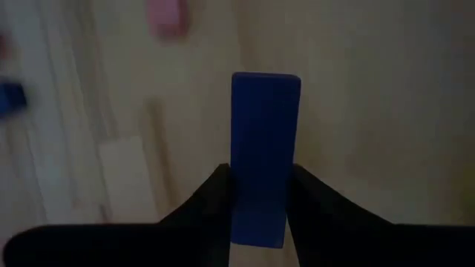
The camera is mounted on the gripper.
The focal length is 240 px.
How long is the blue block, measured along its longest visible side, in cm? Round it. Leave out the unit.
7
